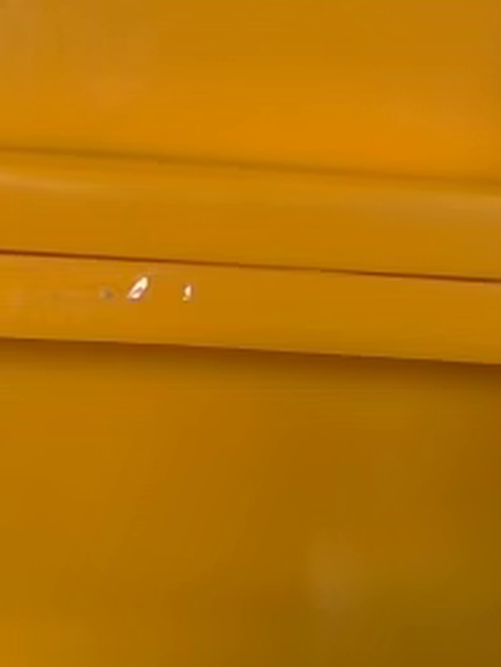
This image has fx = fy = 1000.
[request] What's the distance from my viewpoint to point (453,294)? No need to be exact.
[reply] 8 inches
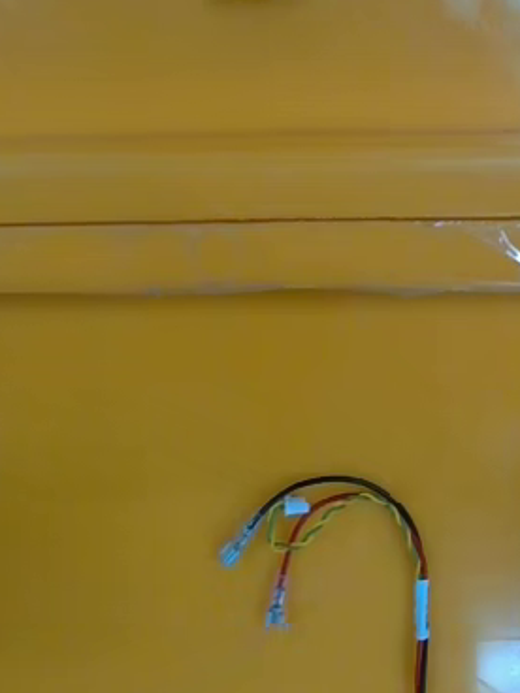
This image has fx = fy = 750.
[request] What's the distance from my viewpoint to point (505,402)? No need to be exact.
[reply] 10 inches
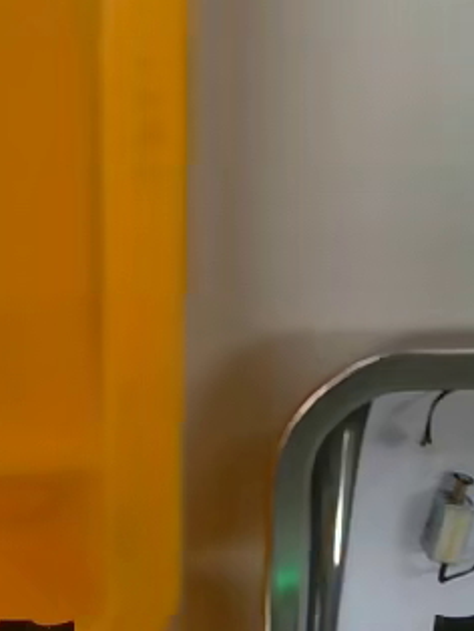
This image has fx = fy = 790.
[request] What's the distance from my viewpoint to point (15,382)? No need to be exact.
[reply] 9 inches
